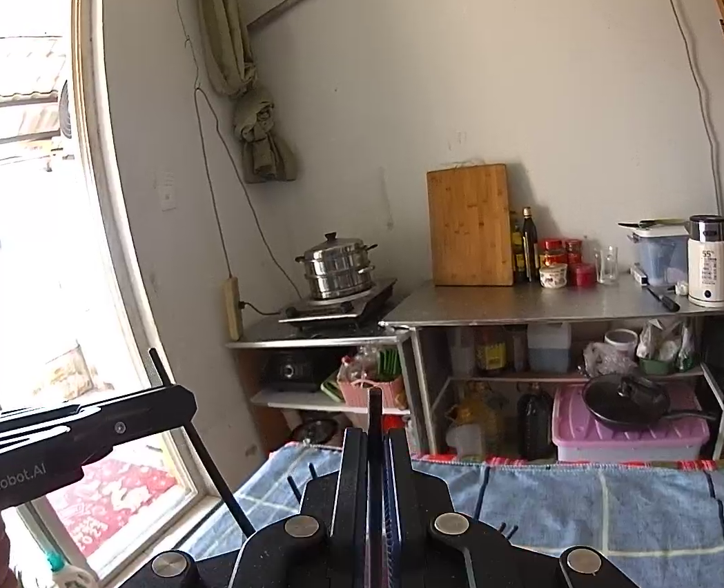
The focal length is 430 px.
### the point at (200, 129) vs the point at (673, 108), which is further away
The point at (200, 129).

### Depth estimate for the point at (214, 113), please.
About 1.53 metres.

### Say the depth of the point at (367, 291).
About 1.49 metres.

